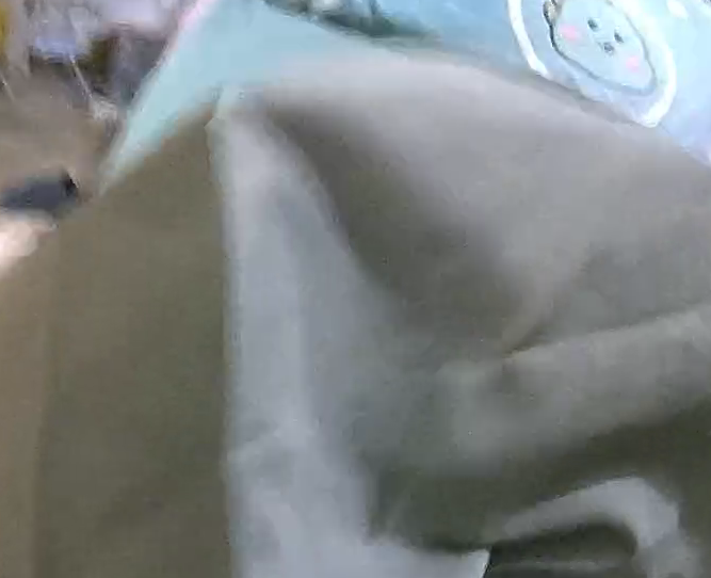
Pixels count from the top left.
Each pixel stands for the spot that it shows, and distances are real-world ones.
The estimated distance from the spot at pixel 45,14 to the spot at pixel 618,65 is 1.44 metres.
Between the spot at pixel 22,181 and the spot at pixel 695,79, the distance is 1.31 metres.
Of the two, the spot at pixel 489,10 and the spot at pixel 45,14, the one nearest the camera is the spot at pixel 489,10.
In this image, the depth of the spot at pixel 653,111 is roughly 1.02 metres.
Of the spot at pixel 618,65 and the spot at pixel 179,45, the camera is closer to the spot at pixel 179,45.
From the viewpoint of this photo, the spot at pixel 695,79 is 1.10 metres away.
